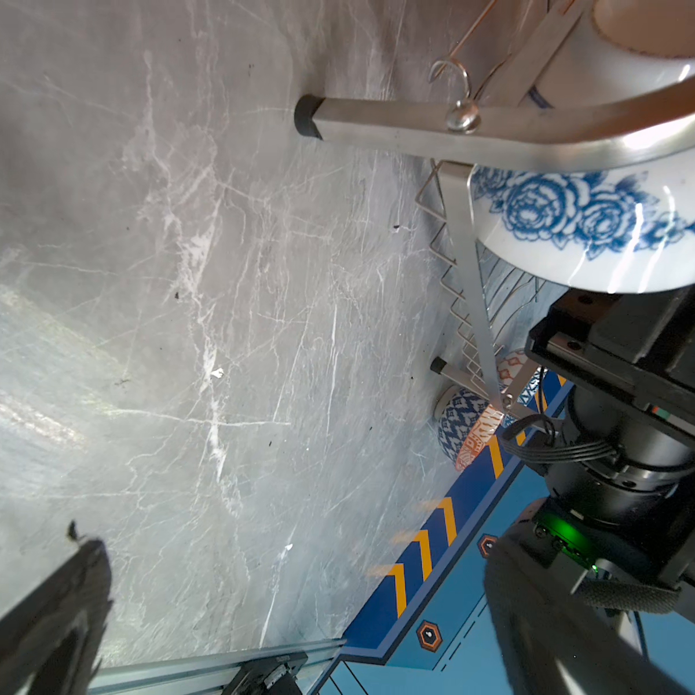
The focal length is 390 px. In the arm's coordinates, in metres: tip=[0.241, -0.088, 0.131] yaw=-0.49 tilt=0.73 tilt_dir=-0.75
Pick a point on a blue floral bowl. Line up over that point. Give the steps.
Blue floral bowl: pixel (644, 227)
Spot straight below the gripper: (111, 331)
Offset right in the image ~ 0.134 m
Offset up in the image ~ 0.051 m
Image right, in the arm's axes = (cos(yaw), sin(yaw)) = (cos(-0.49), sin(-0.49)) = (0.882, -0.471)
Image up, in the arm's axes = (-sin(yaw), cos(yaw)) = (0.471, 0.882)
Move = offset right * image right + offset up * image up = 0.134 * (0.882, -0.471) + 0.051 * (0.471, 0.882) = (0.142, -0.018) m
New position = tip + move = (0.241, -0.088) + (0.142, -0.018) = (0.383, -0.106) m
Length of the move = sqrt(0.142**2 + (-0.018)**2) = 0.143 m
Already lined up (within 0.02 m)? 0.143 >= 0.02, so no
